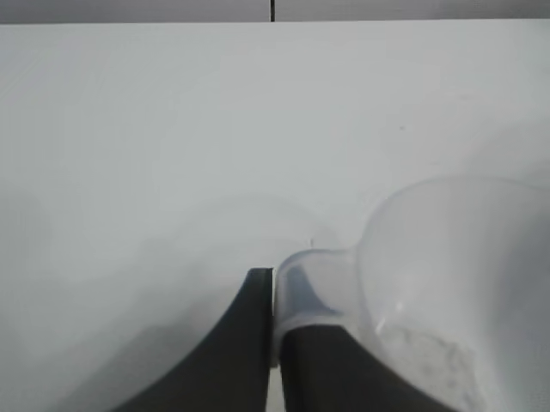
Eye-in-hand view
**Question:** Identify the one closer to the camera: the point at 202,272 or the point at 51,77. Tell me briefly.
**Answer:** The point at 202,272 is nearer.

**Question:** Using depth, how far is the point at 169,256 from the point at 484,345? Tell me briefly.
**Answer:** Just about 0.135m.

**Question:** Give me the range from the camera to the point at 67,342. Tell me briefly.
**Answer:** Depth: 0.167m.

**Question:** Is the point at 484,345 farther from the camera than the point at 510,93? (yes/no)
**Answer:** No

